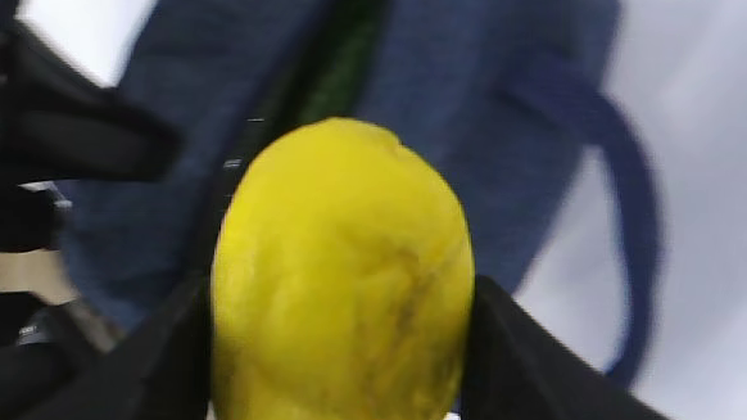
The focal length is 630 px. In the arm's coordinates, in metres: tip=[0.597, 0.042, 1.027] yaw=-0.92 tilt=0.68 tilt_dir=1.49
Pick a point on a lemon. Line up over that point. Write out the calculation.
Lemon: pixel (339, 343)
Where the gripper would land: (332, 321)
Gap right in the picture ≈ 0.012 m
Gap up in the picture ≈ 0.001 m
Picture right, in the arm's axes = (cos(yaw), sin(yaw)) = (cos(-0.92), sin(-0.92)) = (0.606, -0.796)
Picture up, in the arm's axes = (-sin(yaw), cos(yaw)) = (0.796, 0.606)
Move = gap right × picture right + gap up × picture up = 0.012 × (0.606, -0.796) + 0.001 × (0.796, 0.606) = (0.008, -0.009) m
New position = tip + move = (0.597, 0.042) + (0.008, -0.009) = (0.605, 0.033) m
Length of the move = √(0.008² + (-0.009)²) = 0.012 m
Already lined up (within 0.02 m)? 0.012 < 0.02, so yes
